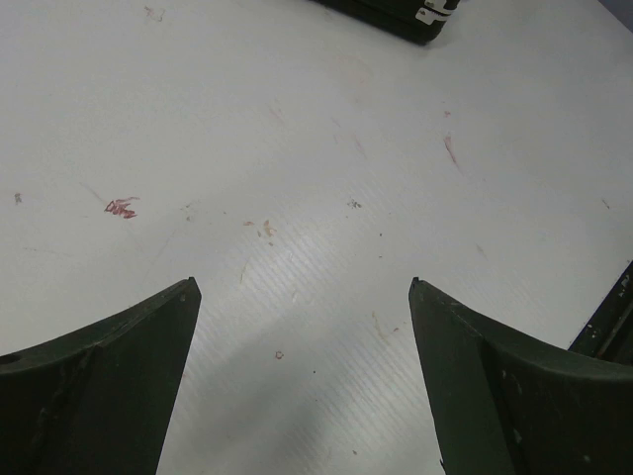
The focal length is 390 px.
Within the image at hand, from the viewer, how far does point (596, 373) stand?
60mm

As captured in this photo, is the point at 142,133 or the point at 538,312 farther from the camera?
the point at 538,312

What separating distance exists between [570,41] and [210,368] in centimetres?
46.6

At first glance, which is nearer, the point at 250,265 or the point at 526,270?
the point at 250,265

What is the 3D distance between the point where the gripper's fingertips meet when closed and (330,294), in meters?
0.078

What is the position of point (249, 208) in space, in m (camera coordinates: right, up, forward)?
(-0.041, 0.020, 0.232)

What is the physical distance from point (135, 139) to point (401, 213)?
0.567 feet

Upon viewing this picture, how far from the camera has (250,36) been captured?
0.284m

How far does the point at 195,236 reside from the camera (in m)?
0.217

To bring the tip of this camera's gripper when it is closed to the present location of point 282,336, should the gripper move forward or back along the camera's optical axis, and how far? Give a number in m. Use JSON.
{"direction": "forward", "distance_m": 0.059}

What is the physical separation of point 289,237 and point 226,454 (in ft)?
0.387

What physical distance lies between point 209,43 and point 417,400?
0.271 meters

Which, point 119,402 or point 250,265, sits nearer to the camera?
point 119,402

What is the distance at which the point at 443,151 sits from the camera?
0.956 feet

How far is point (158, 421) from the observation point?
0.376 feet

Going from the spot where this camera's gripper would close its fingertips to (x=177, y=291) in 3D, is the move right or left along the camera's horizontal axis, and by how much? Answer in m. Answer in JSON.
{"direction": "left", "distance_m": 0.042}

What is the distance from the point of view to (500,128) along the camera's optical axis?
31.9 centimetres

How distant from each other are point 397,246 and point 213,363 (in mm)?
131

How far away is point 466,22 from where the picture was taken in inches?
14.26

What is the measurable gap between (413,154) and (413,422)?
0.584 ft

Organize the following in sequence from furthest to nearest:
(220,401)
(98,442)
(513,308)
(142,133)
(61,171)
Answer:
(513,308) > (142,133) > (61,171) > (220,401) > (98,442)

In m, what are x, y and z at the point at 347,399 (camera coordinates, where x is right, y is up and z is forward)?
(0.015, -0.083, 0.205)

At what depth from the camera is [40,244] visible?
0.194 metres

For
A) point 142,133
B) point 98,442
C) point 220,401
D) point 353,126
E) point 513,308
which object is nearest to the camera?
point 98,442

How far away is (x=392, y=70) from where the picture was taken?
1.016ft

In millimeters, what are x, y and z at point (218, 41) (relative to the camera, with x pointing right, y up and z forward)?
(-72, 144, 274)

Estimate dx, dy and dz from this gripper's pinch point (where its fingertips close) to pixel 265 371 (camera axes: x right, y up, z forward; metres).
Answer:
(-0.021, -0.048, 0.050)
